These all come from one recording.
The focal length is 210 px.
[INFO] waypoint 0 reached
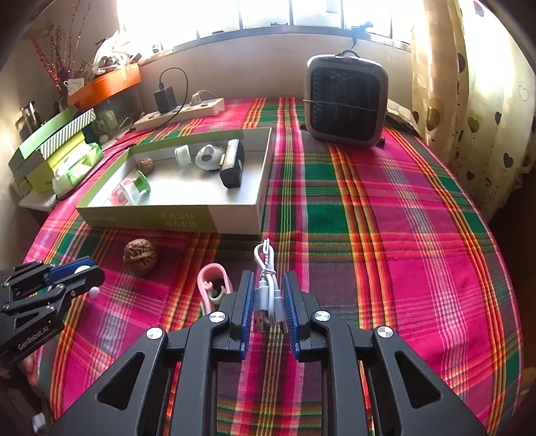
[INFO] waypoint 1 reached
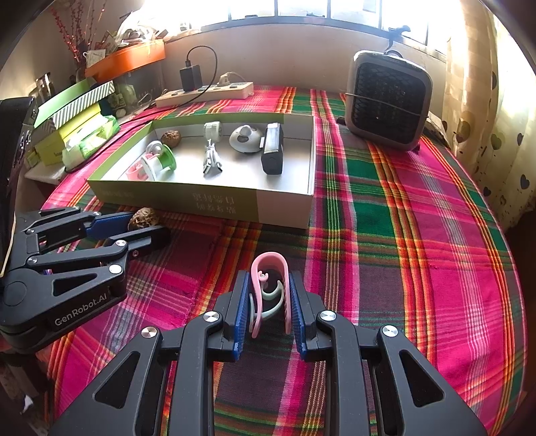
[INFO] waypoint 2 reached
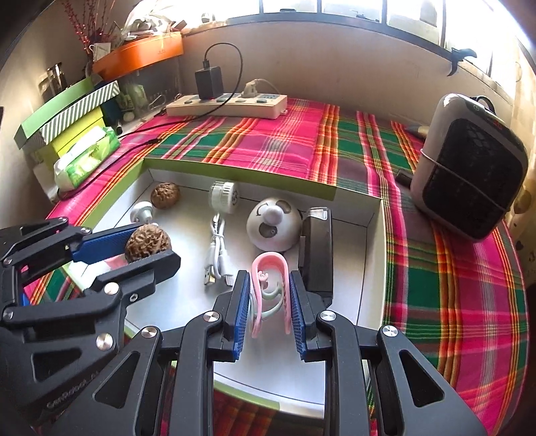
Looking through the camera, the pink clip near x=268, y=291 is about 11.3 cm away.
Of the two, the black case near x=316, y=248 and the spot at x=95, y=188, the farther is the spot at x=95, y=188.
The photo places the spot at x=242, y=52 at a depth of 37.3 cm.
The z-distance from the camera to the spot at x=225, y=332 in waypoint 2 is 7.4 cm.
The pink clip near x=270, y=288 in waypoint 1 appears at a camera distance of 11.4 cm.
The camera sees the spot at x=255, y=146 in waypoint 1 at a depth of 22.0 cm.
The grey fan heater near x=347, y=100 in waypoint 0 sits 22.1 cm from the camera.
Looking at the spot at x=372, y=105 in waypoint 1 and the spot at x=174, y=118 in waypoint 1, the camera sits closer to the spot at x=372, y=105 in waypoint 1.
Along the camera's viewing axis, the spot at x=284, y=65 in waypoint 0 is 43.6 cm out.
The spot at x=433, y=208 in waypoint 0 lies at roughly 18.0 cm from the camera.
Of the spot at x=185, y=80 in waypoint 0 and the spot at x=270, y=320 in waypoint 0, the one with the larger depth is the spot at x=185, y=80 in waypoint 0.
